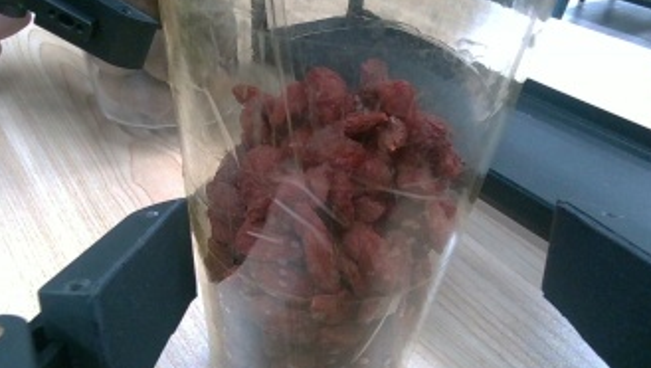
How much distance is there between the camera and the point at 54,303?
0.201 feet

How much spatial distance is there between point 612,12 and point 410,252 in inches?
142.88

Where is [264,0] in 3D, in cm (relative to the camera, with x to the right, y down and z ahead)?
(-1.0, -2.9, 6.8)

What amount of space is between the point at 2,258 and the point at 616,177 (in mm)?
282

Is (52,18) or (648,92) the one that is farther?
(648,92)

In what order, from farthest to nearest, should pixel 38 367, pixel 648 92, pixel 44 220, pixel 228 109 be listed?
pixel 648 92
pixel 44 220
pixel 228 109
pixel 38 367

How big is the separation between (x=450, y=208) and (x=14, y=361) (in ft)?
0.25

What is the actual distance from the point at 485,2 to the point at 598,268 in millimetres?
53

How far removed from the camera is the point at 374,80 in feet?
0.23

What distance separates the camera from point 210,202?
87 millimetres

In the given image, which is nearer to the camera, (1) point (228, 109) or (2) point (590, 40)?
(1) point (228, 109)

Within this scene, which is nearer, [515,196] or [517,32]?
[517,32]

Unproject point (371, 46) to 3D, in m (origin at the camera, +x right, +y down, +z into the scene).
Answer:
(0.007, -0.022, 0.069)

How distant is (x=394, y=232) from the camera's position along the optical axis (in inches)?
3.40

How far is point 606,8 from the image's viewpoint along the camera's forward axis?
300.0 cm

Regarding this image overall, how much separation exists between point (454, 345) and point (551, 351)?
0.117 ft

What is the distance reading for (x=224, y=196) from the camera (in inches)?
3.51

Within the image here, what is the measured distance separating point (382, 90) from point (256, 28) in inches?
0.90

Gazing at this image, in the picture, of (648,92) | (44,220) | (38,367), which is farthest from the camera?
(648,92)

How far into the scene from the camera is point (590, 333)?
0.08 meters

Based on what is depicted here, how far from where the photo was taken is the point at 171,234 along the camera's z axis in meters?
0.08

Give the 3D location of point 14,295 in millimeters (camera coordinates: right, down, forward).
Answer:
(-107, 39, 150)

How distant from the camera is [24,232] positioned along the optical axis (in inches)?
6.80
